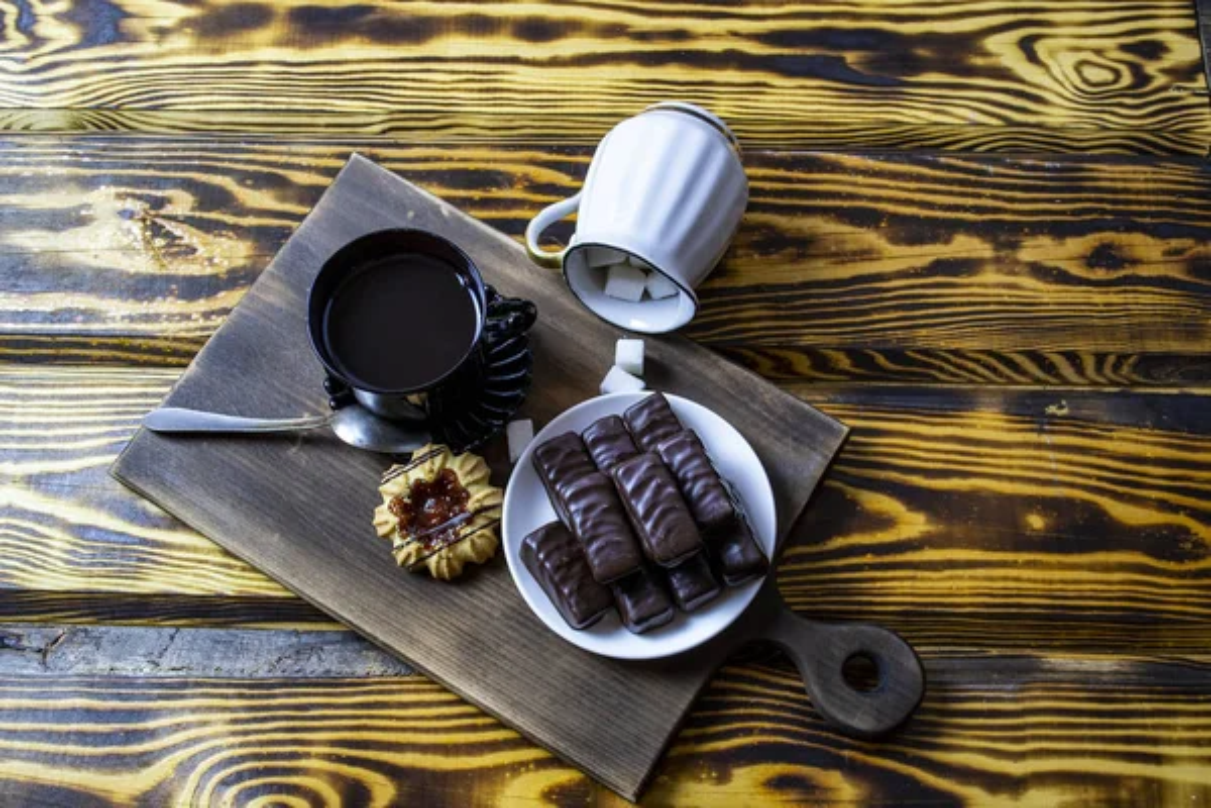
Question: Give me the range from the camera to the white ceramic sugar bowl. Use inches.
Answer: 32.7 inches

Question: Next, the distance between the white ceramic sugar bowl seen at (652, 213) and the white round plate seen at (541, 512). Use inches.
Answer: 6.0 inches

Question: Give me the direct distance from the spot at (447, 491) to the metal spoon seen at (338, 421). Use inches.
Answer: 2.5 inches

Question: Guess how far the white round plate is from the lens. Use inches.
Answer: 33.2 inches

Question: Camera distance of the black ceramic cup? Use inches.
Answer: 32.5 inches

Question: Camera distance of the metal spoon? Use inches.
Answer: 33.7 inches

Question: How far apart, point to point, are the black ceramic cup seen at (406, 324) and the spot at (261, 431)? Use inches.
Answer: 3.9 inches

